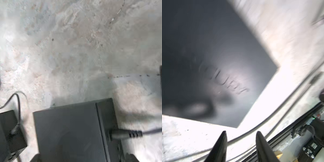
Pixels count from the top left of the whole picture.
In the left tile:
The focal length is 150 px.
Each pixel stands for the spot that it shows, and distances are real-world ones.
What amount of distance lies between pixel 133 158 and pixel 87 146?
0.180ft

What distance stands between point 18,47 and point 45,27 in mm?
73

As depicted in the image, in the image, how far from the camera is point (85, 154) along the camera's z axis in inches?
5.49

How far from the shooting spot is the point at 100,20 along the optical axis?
151 millimetres

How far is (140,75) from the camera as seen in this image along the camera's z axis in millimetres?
128

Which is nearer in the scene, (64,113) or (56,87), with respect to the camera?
(64,113)

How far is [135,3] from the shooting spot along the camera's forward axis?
12.8 cm

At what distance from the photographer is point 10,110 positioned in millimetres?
267

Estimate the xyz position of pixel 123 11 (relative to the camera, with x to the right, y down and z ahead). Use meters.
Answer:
(0.039, -0.059, 0.135)

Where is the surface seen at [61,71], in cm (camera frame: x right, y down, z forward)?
(-2.4, -1.1, 19.0)

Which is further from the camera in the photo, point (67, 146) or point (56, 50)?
point (56, 50)

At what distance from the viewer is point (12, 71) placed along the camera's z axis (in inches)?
10.53

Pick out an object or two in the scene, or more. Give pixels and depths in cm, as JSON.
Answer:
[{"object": "switch", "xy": [71, 130], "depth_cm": 14.9}, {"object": "table", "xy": [93, 14], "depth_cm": 15.5}]

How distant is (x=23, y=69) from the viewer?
245mm

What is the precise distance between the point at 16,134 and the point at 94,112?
0.177 m

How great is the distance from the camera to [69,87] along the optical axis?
0.183 m

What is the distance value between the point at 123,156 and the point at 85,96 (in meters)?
0.066
